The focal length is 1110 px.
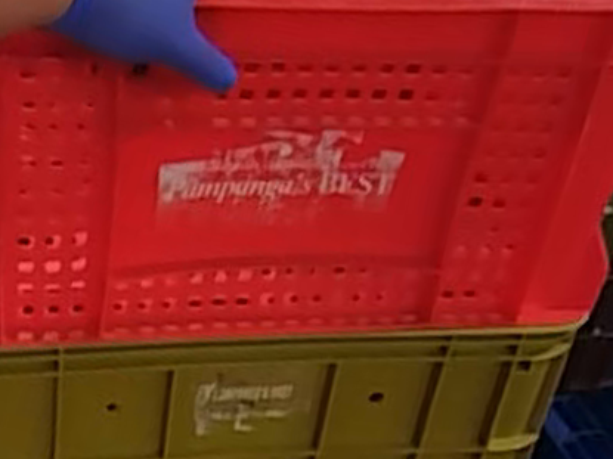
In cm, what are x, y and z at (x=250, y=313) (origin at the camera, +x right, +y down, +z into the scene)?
(-4.0, 5.8, 77.3)

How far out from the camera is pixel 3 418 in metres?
0.745

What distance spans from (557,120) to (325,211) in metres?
0.161

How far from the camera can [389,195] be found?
0.758 metres

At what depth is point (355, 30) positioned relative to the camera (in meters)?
0.659

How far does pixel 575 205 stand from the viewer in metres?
0.795

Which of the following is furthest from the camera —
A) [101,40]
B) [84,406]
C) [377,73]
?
[84,406]

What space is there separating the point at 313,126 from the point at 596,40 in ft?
0.593

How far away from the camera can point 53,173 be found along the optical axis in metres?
0.658

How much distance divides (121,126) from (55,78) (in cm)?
5.8

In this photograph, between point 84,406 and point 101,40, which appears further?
point 84,406

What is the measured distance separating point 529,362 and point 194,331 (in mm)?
257

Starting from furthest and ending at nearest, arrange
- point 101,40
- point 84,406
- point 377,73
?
point 84,406, point 377,73, point 101,40

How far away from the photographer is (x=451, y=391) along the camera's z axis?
0.845 m

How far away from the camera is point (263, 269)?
2.498ft

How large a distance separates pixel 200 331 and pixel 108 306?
0.216 ft

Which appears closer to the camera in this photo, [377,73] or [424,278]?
[377,73]

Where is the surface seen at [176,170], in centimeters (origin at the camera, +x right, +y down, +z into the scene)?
(-8.2, -3.7, 69.3)

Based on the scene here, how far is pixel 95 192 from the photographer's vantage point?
2.235ft

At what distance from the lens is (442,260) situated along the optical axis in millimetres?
801

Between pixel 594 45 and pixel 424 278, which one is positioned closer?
pixel 594 45

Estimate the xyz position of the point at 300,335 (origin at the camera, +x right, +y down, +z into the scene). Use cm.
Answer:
(-0.6, 7.3, 77.5)

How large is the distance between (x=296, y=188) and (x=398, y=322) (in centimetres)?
13.3
